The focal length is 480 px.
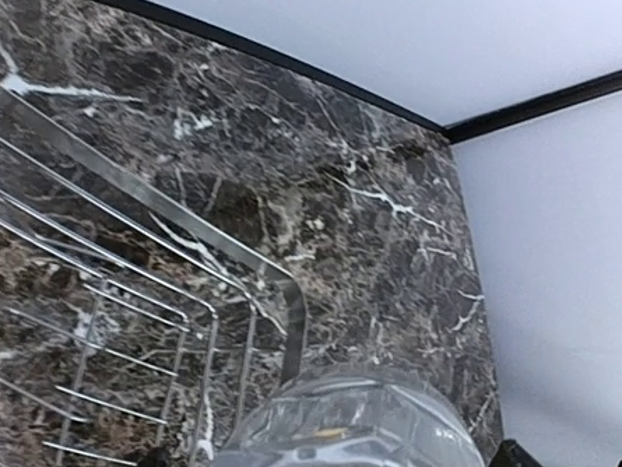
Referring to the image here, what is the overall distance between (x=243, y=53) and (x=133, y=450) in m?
0.361

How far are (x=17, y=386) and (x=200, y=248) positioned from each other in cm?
17.0

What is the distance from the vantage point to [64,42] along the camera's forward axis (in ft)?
0.946

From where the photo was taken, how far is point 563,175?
794 mm

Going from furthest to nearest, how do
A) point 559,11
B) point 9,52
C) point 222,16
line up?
point 559,11, point 222,16, point 9,52

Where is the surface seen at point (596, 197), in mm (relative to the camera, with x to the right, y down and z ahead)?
(511, -61, 756)

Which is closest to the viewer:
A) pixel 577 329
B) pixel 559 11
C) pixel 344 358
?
pixel 344 358

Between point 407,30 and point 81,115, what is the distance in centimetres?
38.3

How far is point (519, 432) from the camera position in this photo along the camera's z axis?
2.699ft

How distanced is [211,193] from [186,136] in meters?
0.050

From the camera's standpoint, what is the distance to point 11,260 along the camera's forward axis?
9.40 inches

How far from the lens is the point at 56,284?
25.9 cm

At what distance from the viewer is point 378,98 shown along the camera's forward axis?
0.692 metres

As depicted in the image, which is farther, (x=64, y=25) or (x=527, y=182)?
(x=527, y=182)

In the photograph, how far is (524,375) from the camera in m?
0.827

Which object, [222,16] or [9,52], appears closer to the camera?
[9,52]

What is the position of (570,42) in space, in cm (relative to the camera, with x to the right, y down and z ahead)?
(37.4, -27.4, 58.4)

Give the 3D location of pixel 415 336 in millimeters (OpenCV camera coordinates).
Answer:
(131, 129, 584)

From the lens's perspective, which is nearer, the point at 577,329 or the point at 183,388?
the point at 183,388

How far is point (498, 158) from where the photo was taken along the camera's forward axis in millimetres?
875

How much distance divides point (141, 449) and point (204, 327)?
0.101 metres

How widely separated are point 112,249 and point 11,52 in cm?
14.8

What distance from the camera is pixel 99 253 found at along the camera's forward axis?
0.285 metres
